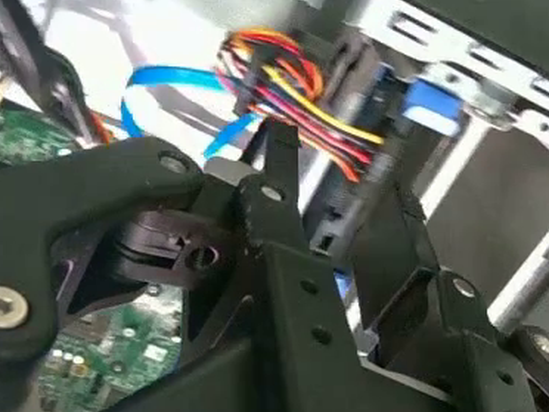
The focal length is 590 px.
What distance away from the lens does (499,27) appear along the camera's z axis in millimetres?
155

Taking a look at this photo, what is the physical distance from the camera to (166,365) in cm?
41.6

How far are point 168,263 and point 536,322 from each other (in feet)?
0.471

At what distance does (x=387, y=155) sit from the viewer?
18.4cm

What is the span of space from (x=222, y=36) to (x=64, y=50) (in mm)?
88

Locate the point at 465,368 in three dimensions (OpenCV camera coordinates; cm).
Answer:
(3.0, 2.5, 9.0)

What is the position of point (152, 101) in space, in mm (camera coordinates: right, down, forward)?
(-70, -61, 344)

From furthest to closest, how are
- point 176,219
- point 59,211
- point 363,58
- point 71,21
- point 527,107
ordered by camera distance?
point 71,21, point 363,58, point 527,107, point 176,219, point 59,211

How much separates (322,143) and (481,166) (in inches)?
5.41

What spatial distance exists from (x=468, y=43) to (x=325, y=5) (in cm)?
4.1

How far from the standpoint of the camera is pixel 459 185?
311 millimetres

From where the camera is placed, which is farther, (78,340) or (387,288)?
(78,340)

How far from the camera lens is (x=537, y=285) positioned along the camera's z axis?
0.650ft

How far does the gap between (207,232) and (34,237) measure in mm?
36

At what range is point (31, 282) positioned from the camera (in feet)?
0.231

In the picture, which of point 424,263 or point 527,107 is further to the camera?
point 527,107

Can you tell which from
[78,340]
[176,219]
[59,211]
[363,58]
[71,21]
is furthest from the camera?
[78,340]

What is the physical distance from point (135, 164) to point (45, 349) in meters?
0.044

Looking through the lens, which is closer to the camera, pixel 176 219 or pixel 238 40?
pixel 176 219

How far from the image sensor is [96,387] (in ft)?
1.386

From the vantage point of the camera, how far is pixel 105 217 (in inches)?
3.53

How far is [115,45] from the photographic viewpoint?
1.078 ft

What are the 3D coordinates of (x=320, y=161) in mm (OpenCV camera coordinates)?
(16, -15, 201)
